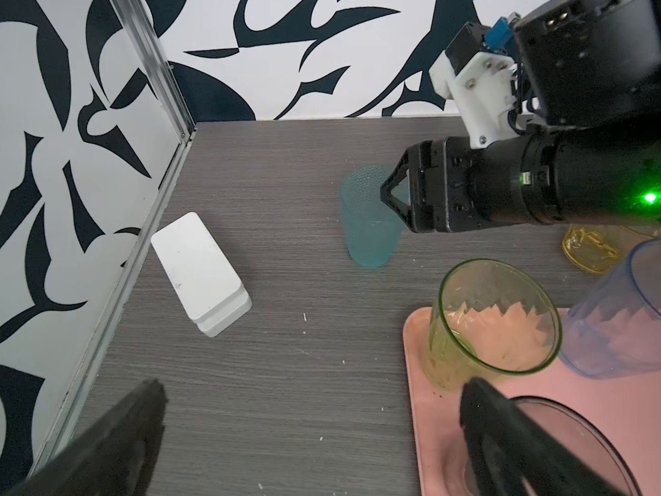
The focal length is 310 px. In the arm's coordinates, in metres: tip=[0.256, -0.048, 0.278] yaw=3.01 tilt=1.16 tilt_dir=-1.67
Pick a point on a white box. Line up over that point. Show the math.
White box: at (201, 282)
Going straight down, the gripper lands at: (330, 463)
Error right in the image ≈ -0.142 m
Error up in the image ≈ 0.160 m
Image right, in the arm's axes = (cos(yaw), sin(yaw)) = (cos(3.01), sin(3.01)) = (-0.991, 0.131)
Image up, in the arm's axes = (-sin(yaw), cos(yaw)) = (-0.131, -0.991)
Move = error right * image right + error up * image up = -0.142 * (-0.991, 0.131) + 0.160 * (-0.131, -0.991) = (0.120, -0.177) m
New position = tip + move = (0.256, -0.048) + (0.120, -0.177) = (0.376, -0.225) m
Length of the move = sqrt(0.120^2 + (-0.177)^2) = 0.214 m
Lined up before moving (within 0.02 m)? 0.214 >= 0.02, so no
